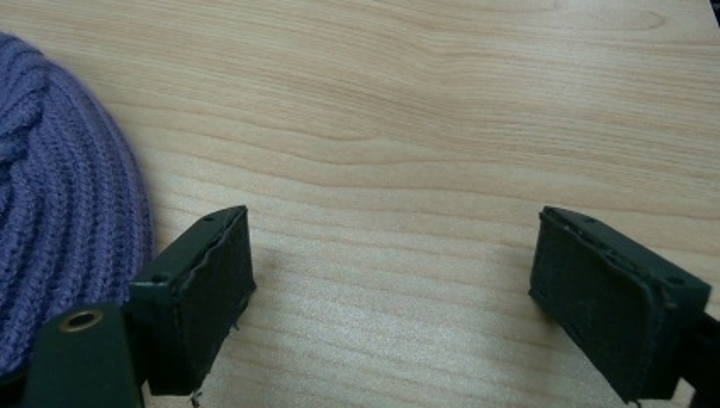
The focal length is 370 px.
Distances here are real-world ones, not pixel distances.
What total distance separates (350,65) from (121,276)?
0.345ft

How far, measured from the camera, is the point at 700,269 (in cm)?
10.4

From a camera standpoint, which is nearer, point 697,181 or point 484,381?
point 484,381

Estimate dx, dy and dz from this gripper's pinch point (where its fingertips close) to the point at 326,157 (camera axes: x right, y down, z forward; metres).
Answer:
(-0.020, -0.022, 0.011)

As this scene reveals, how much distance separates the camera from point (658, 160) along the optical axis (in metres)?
0.121

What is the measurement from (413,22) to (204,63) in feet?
0.286

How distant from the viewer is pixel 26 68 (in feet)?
0.415

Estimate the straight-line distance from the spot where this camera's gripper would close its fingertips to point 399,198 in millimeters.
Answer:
10

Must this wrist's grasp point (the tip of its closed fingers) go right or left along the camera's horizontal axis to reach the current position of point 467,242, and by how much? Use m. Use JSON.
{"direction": "right", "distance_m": 0.023}

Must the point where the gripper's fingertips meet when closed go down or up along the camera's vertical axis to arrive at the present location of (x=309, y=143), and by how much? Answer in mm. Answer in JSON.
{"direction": "up", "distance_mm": 27}

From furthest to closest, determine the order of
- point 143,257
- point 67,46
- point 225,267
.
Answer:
1. point 67,46
2. point 143,257
3. point 225,267

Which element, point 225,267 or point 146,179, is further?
point 146,179

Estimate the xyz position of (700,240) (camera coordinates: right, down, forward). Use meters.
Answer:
(0.100, 0.011, 0.108)

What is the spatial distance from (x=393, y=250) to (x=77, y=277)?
3.26 inches

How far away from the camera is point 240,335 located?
9.6 cm

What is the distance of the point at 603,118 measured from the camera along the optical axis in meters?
0.130

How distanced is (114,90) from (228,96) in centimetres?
4.4

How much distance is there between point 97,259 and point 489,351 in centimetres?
10.6

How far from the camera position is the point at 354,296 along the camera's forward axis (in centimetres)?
10.1

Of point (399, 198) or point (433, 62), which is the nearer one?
point (399, 198)

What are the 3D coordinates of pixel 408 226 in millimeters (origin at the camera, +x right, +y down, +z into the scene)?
(15, 7, 111)

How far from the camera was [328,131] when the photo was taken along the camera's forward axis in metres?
0.128

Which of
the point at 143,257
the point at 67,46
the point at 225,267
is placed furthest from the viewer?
the point at 67,46

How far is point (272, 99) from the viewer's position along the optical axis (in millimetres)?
136

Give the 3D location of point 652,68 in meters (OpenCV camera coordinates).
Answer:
(0.113, -0.052, 0.141)

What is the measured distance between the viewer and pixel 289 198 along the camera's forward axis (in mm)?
116

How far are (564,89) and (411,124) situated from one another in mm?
61
